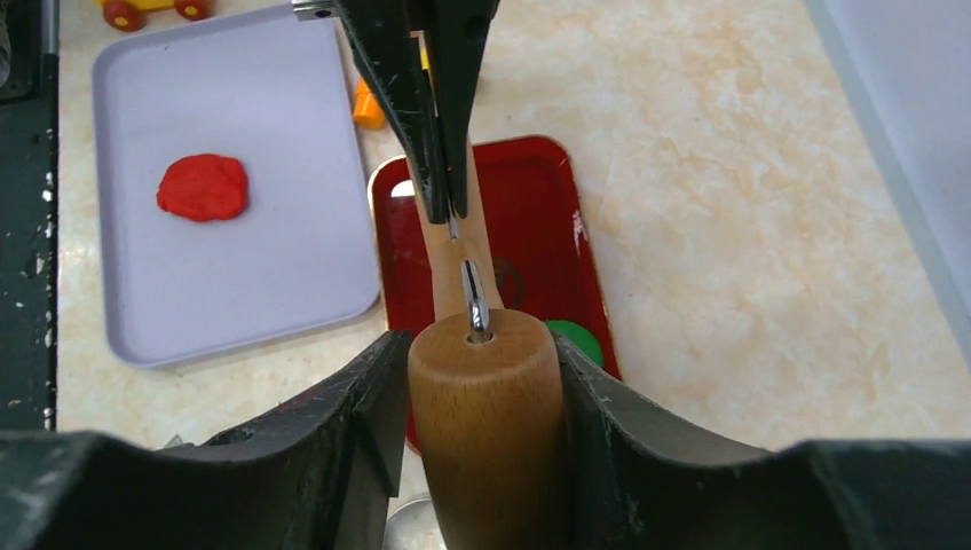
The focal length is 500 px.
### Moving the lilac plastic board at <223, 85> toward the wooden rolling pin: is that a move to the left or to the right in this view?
right

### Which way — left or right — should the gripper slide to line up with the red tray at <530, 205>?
right

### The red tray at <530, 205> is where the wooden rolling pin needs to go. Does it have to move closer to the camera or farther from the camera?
farther

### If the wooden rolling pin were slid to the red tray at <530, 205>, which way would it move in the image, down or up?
up

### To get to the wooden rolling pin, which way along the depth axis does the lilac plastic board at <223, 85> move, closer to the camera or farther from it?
closer

